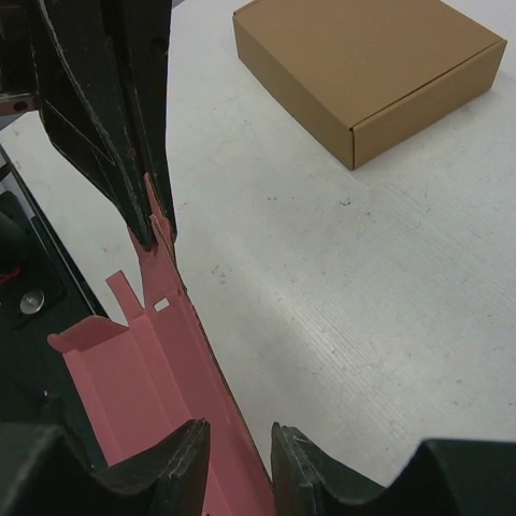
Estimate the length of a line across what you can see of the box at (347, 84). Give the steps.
Physical size ≈ 21.5 cm
Opposite edges: (262, 84), (491, 84)
Size in the image = 491 - 262 = 229 px
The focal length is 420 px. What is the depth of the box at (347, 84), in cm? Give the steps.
Distance from the camera = focal length × physical size / size in the image = 420 × 21.5 / 229 = 39.4 cm
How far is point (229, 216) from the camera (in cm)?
41.4
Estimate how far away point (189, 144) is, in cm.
45.0
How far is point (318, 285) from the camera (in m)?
0.373
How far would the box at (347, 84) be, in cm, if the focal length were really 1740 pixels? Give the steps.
Distance from the camera = focal length × physical size / size in the image = 1740 × 21.5 / 229 = 163.4 cm
